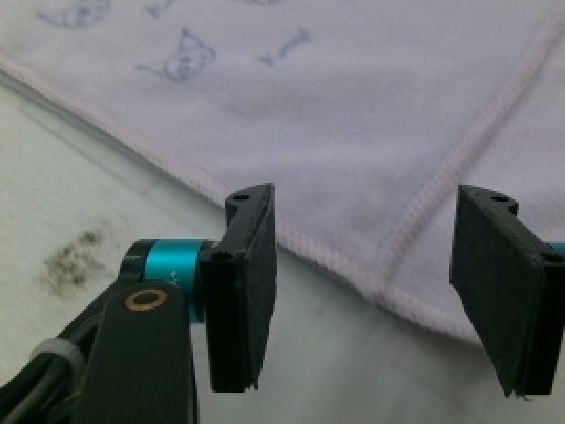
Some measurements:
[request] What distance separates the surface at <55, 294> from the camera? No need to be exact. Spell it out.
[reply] one hundred forty-one millimetres
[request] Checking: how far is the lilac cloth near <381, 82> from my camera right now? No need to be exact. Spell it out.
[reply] one hundred seventy millimetres
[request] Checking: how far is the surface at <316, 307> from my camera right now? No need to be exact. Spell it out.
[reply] one hundred twenty-nine millimetres
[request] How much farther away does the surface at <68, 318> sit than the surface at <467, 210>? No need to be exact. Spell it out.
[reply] forty-four millimetres
